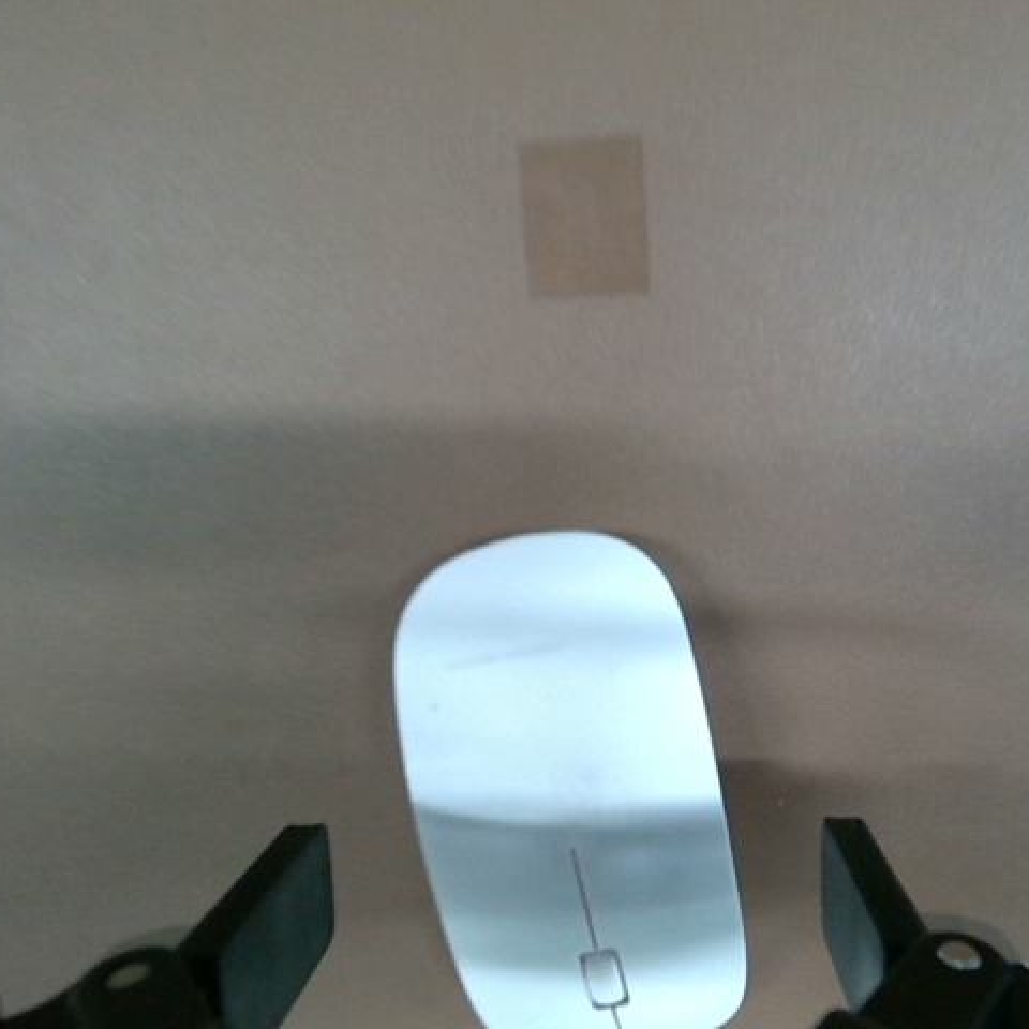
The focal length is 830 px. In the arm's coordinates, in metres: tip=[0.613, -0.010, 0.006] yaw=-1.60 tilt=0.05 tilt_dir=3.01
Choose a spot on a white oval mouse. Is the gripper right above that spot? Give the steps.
White oval mouse: pixel (567, 774)
Spot straight below the gripper: (580, 837)
Error right in the image ≈ -0.002 m
Error up in the image ≈ 0.014 m
Image right, in the arm's axes = (cos(yaw), sin(yaw)) = (cos(-1.60), sin(-1.60)) = (-0.029, -1.000)
Image up, in the arm's axes = (-sin(yaw), cos(yaw)) = (1.000, -0.029)
Move = error right * image right + error up * image up = -0.002 * (-0.029, -1.000) + 0.014 * (1.000, -0.029) = (0.014, 0.002) m
New position = tip + move = (0.613, -0.010) + (0.014, 0.002) = (0.627, -0.008) m
Distance to move = sqrt(0.014^2 + 0.002^2) = 0.014 m
Lined up (within 0.02 m)? 0.014 < 0.02, so yes
